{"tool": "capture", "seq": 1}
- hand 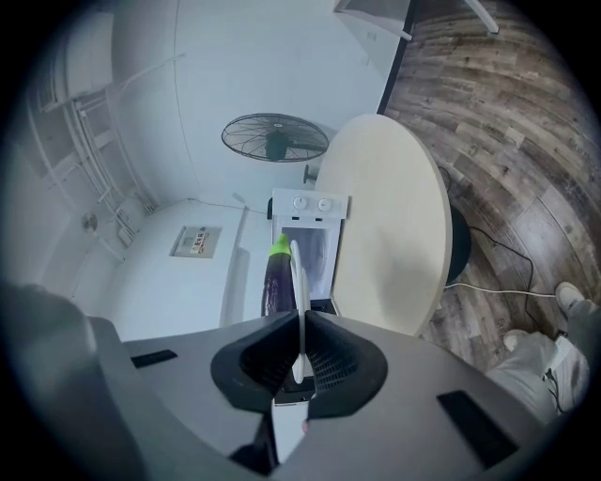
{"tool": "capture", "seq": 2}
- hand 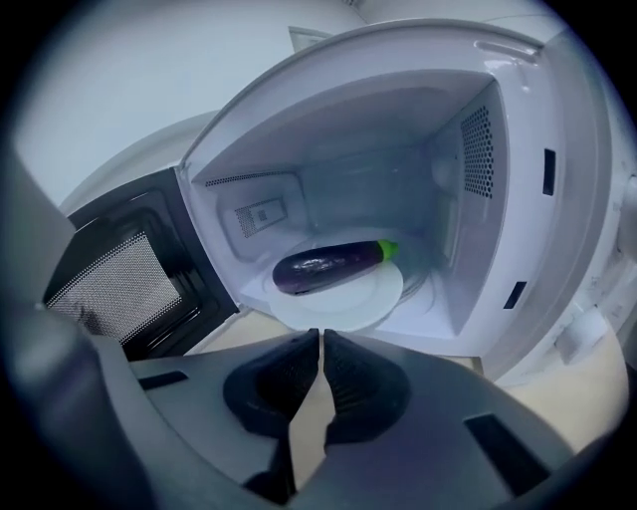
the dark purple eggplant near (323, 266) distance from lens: 16.8 cm
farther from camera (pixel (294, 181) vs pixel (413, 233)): pixel (294, 181)
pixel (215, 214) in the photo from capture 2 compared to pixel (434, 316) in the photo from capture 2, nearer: pixel (434, 316) in the photo from capture 2
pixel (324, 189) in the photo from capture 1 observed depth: 73.0 cm
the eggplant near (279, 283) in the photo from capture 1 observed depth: 14.9 cm
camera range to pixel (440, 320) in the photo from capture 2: 11.9 cm
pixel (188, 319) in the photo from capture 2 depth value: 17.2 cm
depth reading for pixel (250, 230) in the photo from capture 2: 25.6 cm
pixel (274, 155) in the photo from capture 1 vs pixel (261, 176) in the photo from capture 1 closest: pixel (274, 155) in the photo from capture 1
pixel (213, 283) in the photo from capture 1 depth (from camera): 115.7 cm
